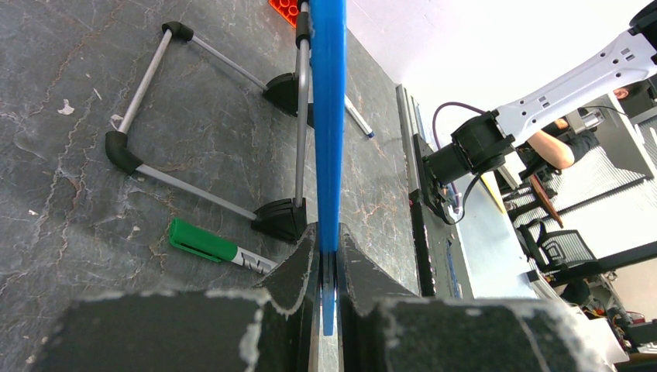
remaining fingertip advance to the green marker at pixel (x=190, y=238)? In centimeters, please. 1.9
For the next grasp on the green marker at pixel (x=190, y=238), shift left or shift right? left
